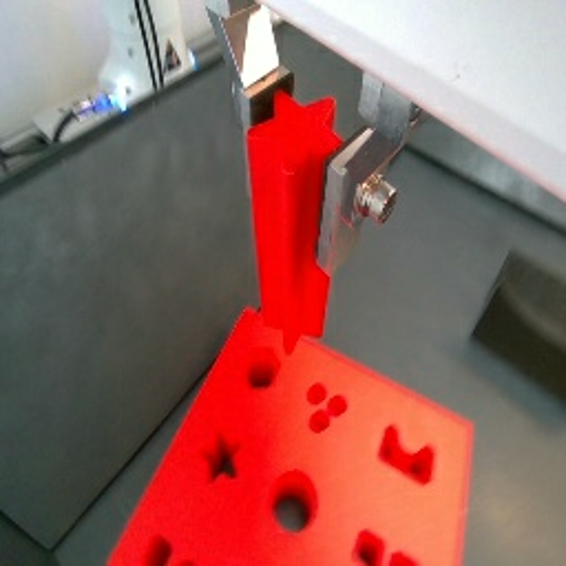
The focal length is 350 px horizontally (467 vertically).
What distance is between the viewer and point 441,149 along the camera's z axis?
575mm

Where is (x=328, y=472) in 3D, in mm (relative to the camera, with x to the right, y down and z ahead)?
(43, 115, 284)

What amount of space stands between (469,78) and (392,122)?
0.119 feet

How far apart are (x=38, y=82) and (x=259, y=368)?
2.268 feet

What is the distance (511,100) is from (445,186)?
55.7 cm

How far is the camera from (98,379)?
0.321 m

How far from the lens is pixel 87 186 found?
0.323 metres

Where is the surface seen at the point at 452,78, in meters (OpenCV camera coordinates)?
(0.033, -0.029, 0.065)

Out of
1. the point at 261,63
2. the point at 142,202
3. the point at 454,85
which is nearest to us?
the point at 454,85

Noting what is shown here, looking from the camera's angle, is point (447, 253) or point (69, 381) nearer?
point (69, 381)

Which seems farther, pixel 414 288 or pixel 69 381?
pixel 414 288

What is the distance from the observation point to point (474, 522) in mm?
310

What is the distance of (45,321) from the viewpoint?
0.981 feet

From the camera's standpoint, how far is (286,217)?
4.78 inches

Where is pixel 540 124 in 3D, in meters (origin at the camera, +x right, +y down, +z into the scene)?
(0.045, -0.021, 0.058)

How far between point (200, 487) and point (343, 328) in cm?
21.7

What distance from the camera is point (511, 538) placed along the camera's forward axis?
30.4cm

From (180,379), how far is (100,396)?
0.252 ft

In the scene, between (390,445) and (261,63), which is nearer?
(261,63)

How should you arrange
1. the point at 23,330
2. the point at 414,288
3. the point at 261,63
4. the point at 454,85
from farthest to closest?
the point at 414,288
the point at 23,330
the point at 261,63
the point at 454,85

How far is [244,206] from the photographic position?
0.417 metres

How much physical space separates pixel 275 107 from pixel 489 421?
35.6 centimetres

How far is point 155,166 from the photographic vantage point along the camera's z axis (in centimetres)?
36.0
